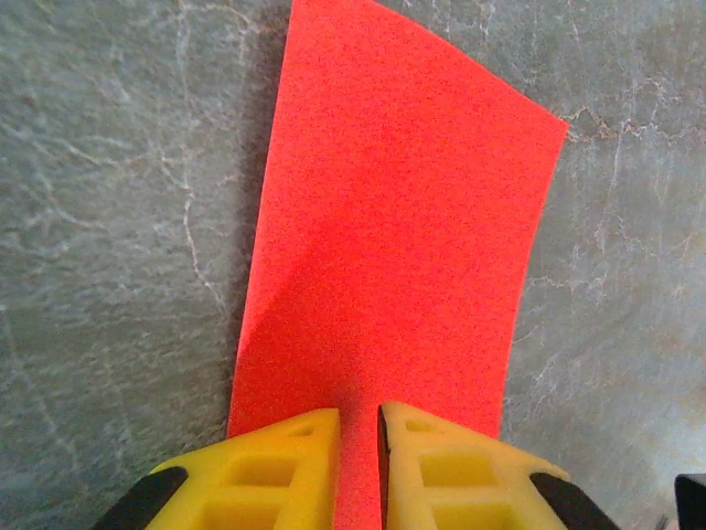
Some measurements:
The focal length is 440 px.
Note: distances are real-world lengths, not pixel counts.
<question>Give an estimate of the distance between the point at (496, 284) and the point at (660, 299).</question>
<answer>18.3 cm.</answer>
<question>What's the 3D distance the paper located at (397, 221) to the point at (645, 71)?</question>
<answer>14.9 cm.</answer>
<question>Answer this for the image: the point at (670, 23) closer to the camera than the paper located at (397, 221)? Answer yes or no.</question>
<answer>No.</answer>
